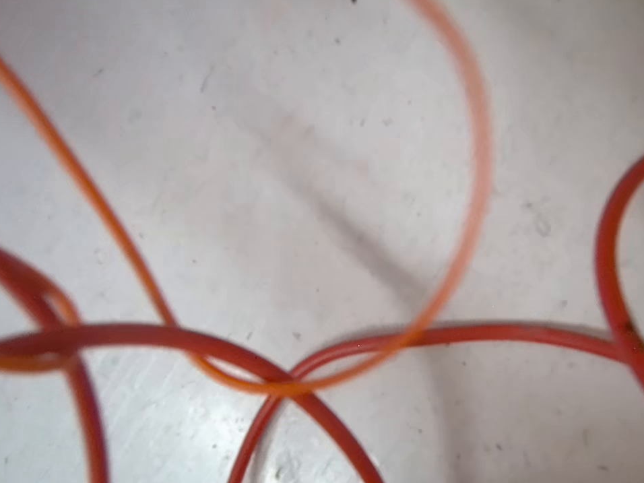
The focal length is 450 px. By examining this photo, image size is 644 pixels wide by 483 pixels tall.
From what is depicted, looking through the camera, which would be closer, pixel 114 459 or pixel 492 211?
pixel 492 211

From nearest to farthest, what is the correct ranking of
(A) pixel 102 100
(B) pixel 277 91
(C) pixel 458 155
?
(C) pixel 458 155 → (B) pixel 277 91 → (A) pixel 102 100

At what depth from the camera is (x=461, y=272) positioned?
0.094 metres

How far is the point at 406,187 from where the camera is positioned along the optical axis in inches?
4.02

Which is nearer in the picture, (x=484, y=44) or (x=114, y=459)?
(x=484, y=44)

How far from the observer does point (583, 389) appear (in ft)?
0.265

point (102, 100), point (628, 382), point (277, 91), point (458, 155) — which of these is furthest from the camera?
point (102, 100)

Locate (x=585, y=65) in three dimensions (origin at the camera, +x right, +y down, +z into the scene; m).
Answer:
(0.055, -0.034, 0.091)

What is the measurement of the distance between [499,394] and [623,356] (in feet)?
0.083

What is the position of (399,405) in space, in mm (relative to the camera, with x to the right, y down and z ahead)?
(17, 34, 95)

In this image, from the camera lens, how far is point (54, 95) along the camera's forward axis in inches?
5.82

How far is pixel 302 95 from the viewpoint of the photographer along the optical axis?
11.6cm

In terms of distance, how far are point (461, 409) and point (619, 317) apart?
0.036 m

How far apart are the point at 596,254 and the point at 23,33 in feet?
0.545

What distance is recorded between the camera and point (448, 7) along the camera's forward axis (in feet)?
0.343

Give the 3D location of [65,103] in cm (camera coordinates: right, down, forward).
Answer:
(-6.9, -3.5, 14.6)

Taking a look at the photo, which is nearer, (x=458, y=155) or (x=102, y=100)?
(x=458, y=155)

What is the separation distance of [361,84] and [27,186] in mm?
101

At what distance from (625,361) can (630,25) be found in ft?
0.208

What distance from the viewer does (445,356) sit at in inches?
3.65

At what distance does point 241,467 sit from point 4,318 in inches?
3.32

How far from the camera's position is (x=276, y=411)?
0.350 ft

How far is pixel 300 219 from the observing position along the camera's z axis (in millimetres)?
111
